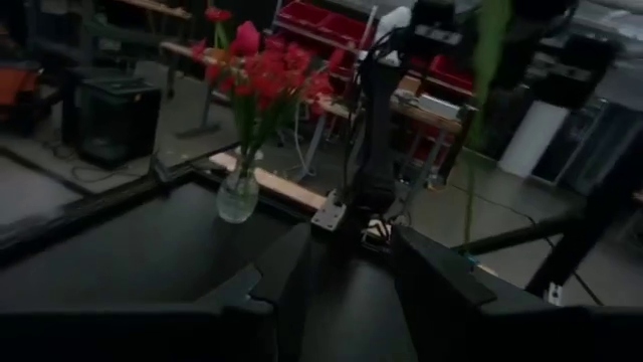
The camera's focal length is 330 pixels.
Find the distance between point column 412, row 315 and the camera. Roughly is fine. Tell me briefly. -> Point column 412, row 315 sits 3in from the camera.
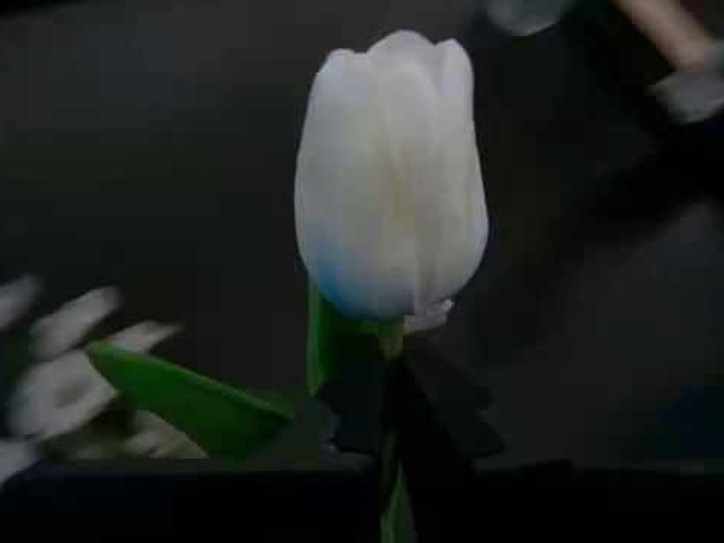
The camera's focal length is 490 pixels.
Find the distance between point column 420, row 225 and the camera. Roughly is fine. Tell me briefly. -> Point column 420, row 225 sits 4in from the camera.
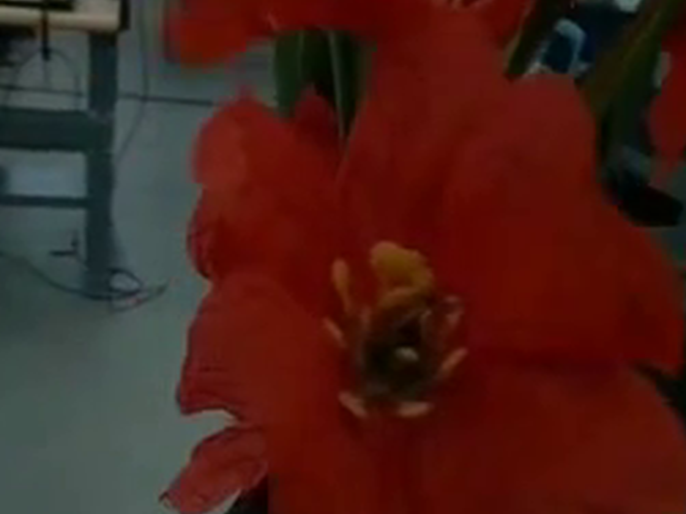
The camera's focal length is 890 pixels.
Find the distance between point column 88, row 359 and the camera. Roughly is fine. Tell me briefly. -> Point column 88, row 359 sits 92in from the camera.
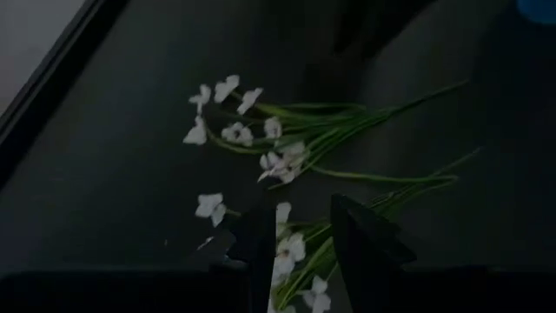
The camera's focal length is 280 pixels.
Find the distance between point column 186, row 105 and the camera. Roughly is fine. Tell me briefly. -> Point column 186, row 105 sits 14in from the camera.
